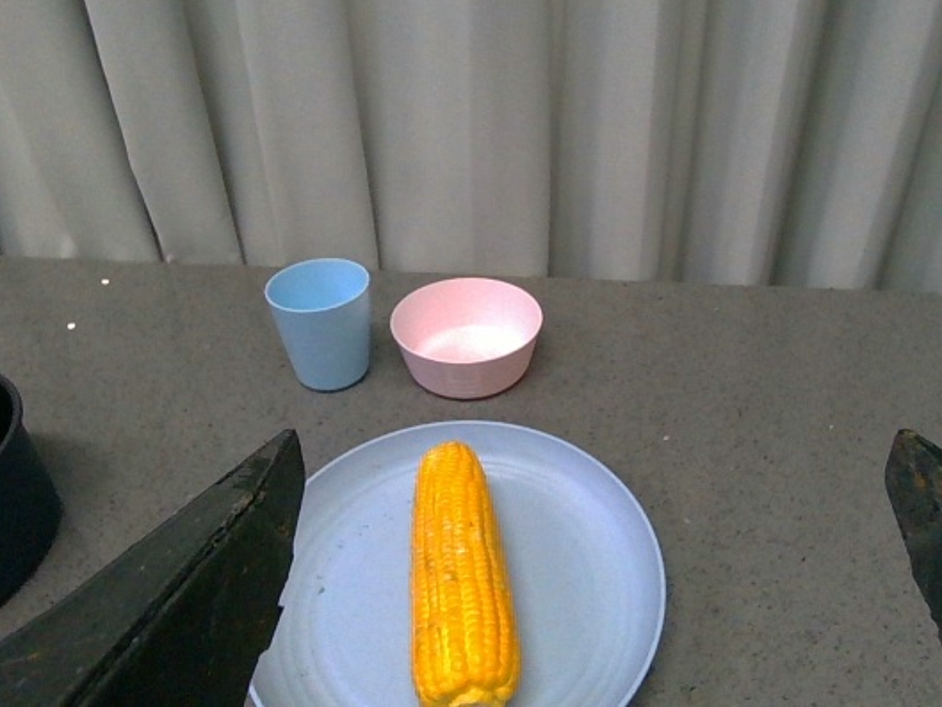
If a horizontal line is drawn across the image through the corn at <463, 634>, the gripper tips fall above it.
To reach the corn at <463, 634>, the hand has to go left.
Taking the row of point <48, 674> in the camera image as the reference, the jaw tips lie above it.
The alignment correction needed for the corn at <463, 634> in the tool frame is 3.5 cm left and 23.2 cm down.
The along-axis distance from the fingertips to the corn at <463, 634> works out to 12.6 cm.
